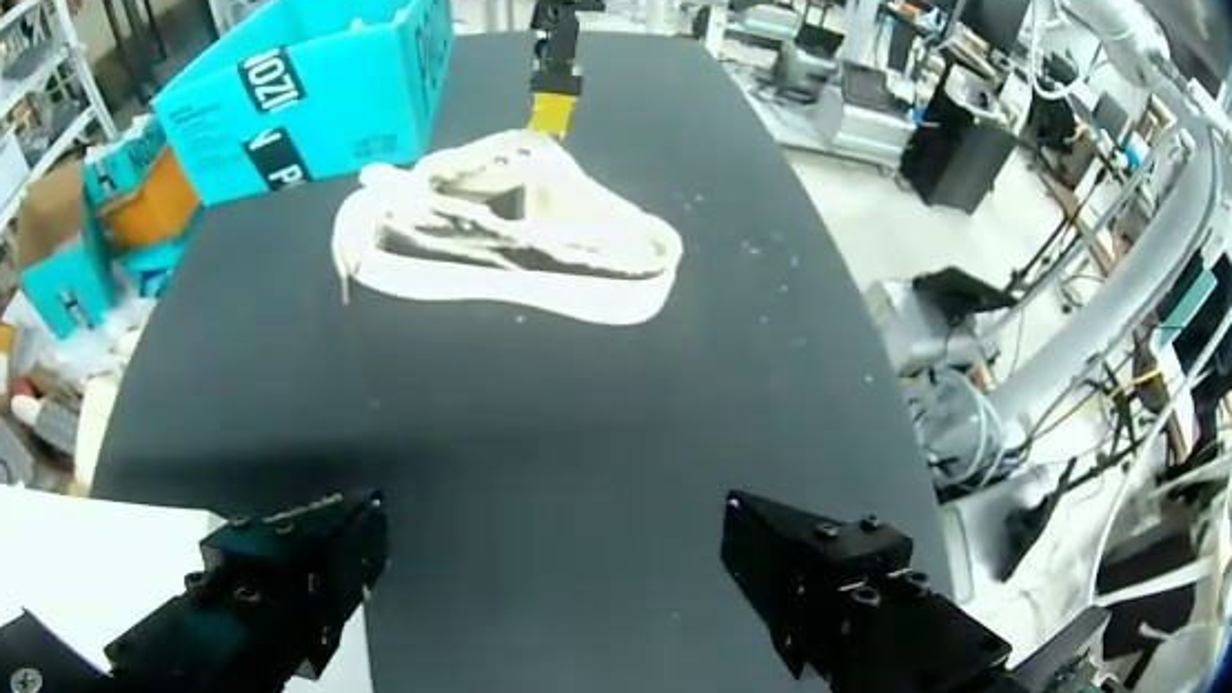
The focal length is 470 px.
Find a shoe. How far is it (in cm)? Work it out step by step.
Position in the image: (531, 218)
Edge pixels: (500, 301), (518, 131)
Apparent size = sqrt((518 - 500)**2 + (301 - 131)**2) = 171 px
Physical size ~ 12.3 cm
Depth = focal length * physical size / apparent size = 470 * 12.3 / 171 = 33.8 cm
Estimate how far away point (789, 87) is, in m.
1.93
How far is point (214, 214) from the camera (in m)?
0.42
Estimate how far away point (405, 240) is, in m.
0.32
